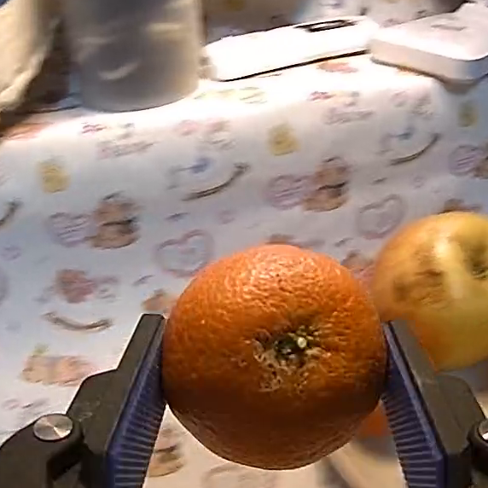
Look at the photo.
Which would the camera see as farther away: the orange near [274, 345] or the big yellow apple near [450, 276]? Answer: The big yellow apple.
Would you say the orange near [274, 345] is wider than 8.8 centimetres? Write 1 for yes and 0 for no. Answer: 0
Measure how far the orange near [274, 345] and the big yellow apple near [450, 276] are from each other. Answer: 0.175 metres.
